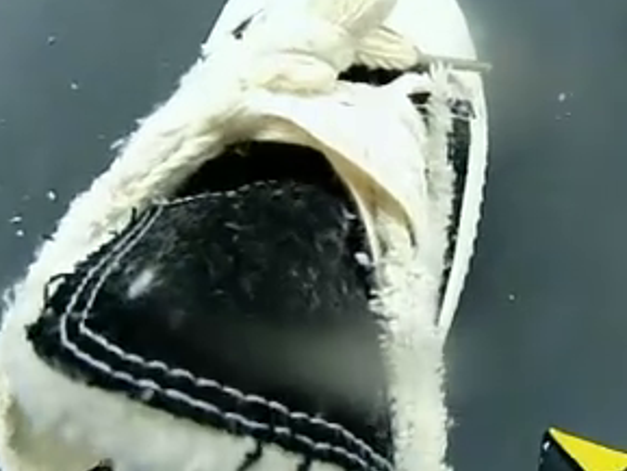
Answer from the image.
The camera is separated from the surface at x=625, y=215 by 15 cm.
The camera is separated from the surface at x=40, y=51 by 18 cm.
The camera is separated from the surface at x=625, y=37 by 16 cm.
